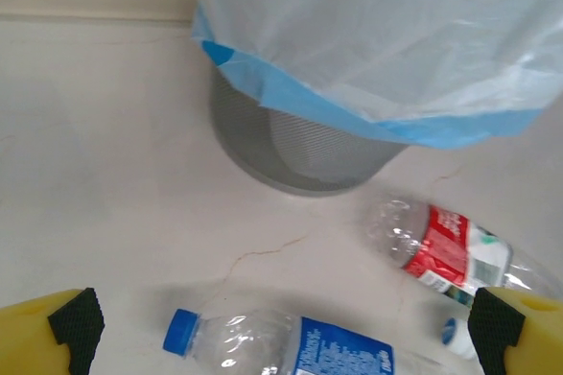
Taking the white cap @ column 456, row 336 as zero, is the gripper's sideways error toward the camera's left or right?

left

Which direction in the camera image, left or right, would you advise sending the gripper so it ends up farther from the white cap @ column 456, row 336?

left

